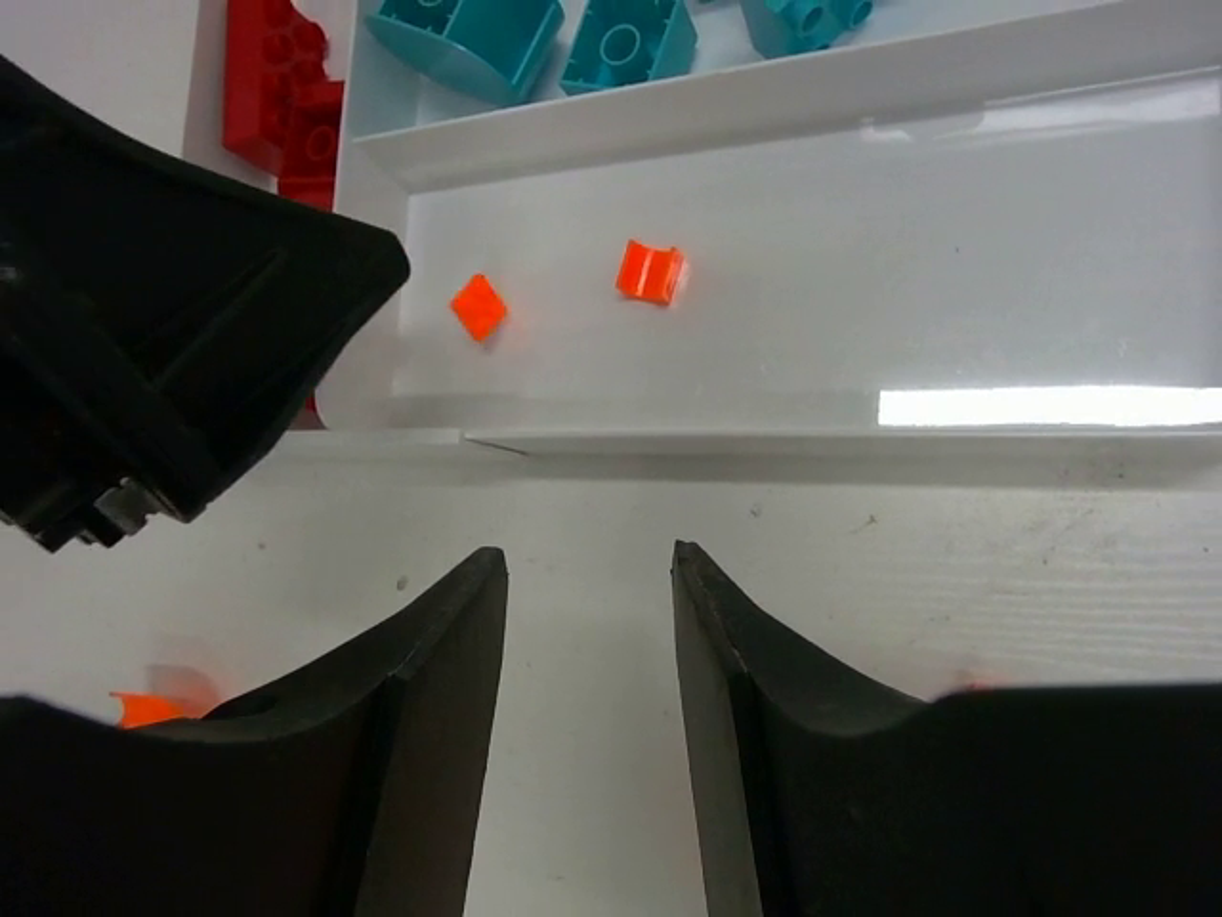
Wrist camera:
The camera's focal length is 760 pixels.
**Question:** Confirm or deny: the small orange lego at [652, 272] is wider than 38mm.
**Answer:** No

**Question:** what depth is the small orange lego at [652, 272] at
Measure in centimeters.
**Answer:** 23.4cm

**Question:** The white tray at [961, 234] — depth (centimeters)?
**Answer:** 20.7cm

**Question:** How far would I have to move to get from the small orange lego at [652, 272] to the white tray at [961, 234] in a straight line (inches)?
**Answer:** 3.5in

